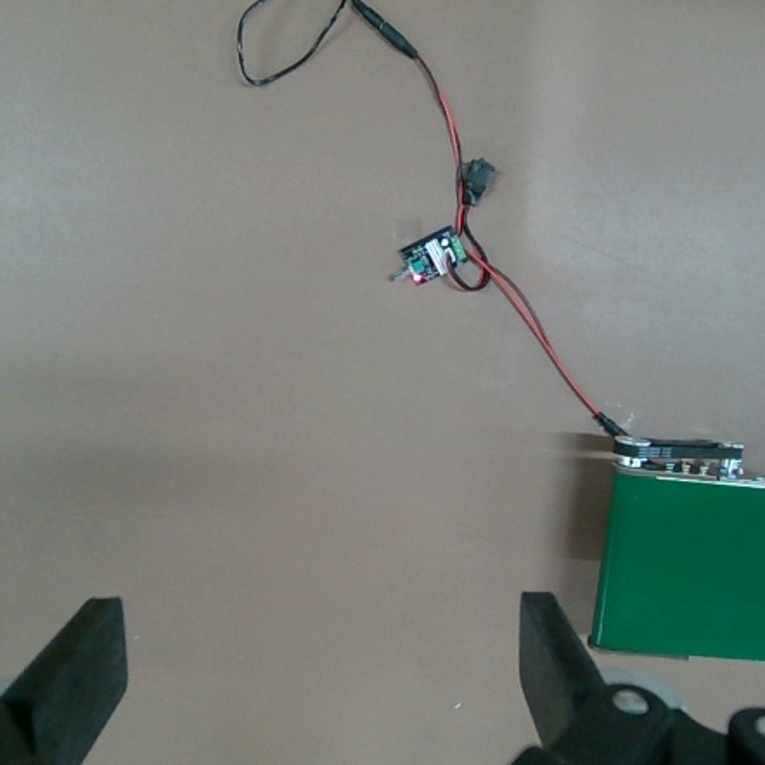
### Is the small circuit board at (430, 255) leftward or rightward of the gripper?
Relative to my fingers, the small circuit board at (430, 255) is on my right.

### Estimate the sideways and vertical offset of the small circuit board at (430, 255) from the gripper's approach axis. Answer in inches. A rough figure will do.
The in-plane displacement from the gripper axis to the small circuit board at (430, 255) amounts to 2 in right and 4 in up.

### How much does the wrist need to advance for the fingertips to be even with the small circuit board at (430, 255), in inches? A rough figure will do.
Counting only the direction the gripper points, the small circuit board at (430, 255) is ahead of the jaw tips by 17 in.

